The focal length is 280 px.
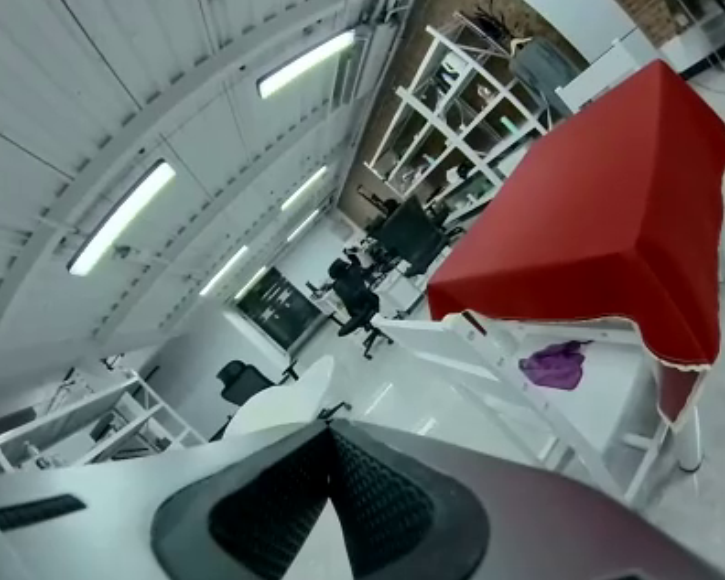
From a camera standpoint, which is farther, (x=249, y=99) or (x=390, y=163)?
(x=390, y=163)

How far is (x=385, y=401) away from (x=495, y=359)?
1608 millimetres

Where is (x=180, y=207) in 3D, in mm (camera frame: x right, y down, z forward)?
(-1809, -836, 2367)

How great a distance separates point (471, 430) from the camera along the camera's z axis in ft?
3.349

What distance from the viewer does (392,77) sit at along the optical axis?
2951mm

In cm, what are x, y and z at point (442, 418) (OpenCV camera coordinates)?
(38.3, 60.5, 122.5)

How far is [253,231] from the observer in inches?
159.33

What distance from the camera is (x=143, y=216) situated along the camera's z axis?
1.985 meters

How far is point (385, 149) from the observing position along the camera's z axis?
374.8 centimetres

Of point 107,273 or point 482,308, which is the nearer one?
point 482,308

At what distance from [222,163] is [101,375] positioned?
2647 millimetres

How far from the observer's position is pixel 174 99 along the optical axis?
1.256m

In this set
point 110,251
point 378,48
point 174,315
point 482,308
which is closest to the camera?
point 482,308

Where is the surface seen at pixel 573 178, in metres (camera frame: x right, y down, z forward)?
(0.372, -0.194, 0.405)

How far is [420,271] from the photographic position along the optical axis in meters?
2.110

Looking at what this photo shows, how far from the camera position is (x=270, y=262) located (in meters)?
4.200

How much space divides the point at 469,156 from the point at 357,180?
6.994 feet

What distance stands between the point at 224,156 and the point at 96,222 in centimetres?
133.9

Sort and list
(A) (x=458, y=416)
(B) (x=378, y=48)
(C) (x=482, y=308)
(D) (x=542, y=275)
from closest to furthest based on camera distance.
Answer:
(D) (x=542, y=275) → (C) (x=482, y=308) → (A) (x=458, y=416) → (B) (x=378, y=48)

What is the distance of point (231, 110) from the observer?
195.0 centimetres

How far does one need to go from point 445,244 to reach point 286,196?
2.928m

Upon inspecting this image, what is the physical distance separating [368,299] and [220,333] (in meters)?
2.621
